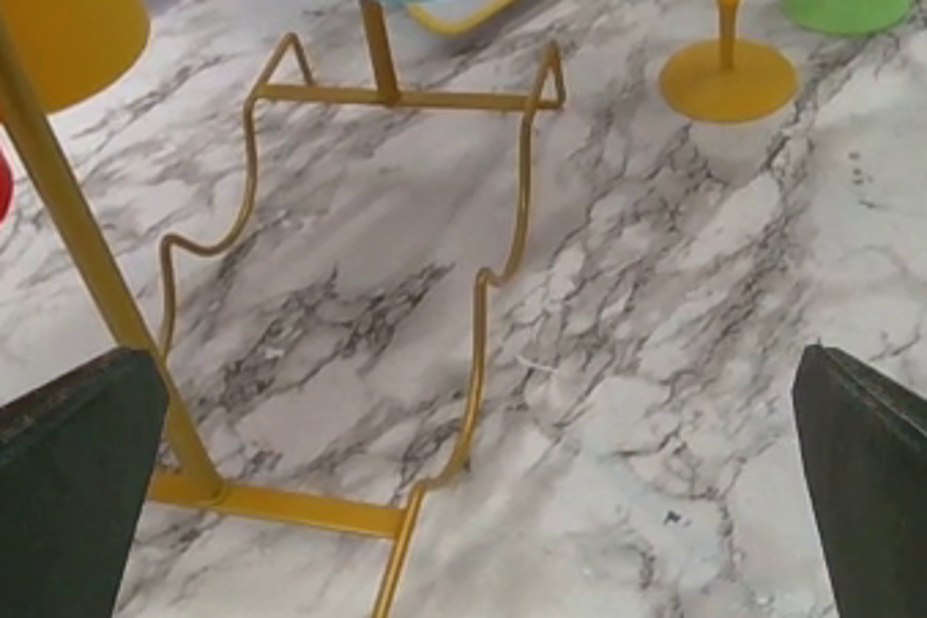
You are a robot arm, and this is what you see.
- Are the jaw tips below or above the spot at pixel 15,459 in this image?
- The jaw tips appear above the spot at pixel 15,459 in the image.
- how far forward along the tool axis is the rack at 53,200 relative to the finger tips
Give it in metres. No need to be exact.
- Approx. 0.11 meters.
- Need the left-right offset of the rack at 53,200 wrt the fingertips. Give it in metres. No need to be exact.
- Maybe 0.12 meters left.
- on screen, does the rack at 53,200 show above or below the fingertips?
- In the photo, the rack at 53,200 is above the fingertips.
